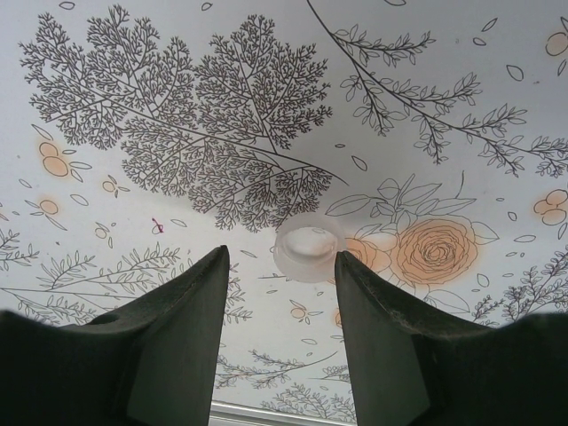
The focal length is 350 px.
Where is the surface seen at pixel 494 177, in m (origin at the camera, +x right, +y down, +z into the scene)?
(0.087, -0.014, 0.144)

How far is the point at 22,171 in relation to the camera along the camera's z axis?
0.160 metres

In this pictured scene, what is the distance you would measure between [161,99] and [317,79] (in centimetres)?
6.2

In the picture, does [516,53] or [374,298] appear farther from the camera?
[516,53]

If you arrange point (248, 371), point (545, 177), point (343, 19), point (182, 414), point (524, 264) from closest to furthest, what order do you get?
1. point (182, 414)
2. point (343, 19)
3. point (545, 177)
4. point (524, 264)
5. point (248, 371)

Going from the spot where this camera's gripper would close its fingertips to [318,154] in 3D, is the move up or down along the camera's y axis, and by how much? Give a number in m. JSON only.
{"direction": "up", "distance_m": 0.043}

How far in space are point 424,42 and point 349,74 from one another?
0.028 meters

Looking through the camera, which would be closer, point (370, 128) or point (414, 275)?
point (370, 128)

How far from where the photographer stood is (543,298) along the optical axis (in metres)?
0.174

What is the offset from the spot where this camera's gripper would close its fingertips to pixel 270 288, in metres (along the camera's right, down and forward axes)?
(-0.006, 0.022, 0.035)

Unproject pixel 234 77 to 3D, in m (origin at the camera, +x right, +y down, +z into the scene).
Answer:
(-0.019, -0.051, 0.132)

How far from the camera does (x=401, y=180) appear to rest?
0.485ft

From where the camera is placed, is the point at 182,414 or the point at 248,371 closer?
the point at 182,414

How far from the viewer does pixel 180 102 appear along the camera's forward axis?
0.138 metres

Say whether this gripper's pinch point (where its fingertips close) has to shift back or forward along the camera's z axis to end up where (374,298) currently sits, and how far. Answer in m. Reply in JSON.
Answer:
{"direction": "back", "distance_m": 0.058}

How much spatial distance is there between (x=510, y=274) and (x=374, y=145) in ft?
0.317

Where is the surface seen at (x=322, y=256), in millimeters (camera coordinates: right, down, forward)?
(18, 22, 171)

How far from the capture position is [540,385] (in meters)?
0.035

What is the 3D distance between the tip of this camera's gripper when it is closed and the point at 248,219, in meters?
0.026

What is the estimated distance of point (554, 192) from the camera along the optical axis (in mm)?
145

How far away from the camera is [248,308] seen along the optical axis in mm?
193

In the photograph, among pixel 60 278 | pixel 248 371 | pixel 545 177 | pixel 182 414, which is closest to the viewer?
pixel 182 414

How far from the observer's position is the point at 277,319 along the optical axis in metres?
0.195

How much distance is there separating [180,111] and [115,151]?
0.119 feet

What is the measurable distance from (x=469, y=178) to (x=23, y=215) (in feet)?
0.689

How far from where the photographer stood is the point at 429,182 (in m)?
0.147
